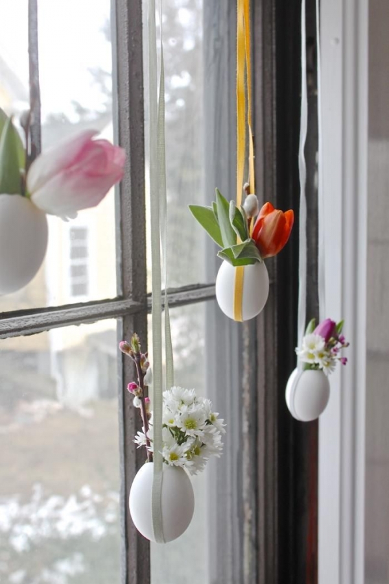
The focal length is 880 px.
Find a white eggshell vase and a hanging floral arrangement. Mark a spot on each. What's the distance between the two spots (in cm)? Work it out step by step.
White eggshell vase: at (168, 501), depth ≈ 57.9 cm
Hanging floral arrangement: at (177, 447), depth ≈ 59.2 cm
Offset across the image ≈ 3.4 cm
Depth offset = 59.2 − 57.9 = 1.3 cm
Total distance = √(offset across the image² + depth offset²) = √(3.4² + 1.3²) = 3.6 cm
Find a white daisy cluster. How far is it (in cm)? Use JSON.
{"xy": [187, 430], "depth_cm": 59.5}
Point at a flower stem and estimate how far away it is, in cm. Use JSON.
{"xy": [143, 404], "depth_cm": 61.9}
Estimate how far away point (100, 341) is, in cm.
77.5
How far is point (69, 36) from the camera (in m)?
0.74
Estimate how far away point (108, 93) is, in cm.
77.5
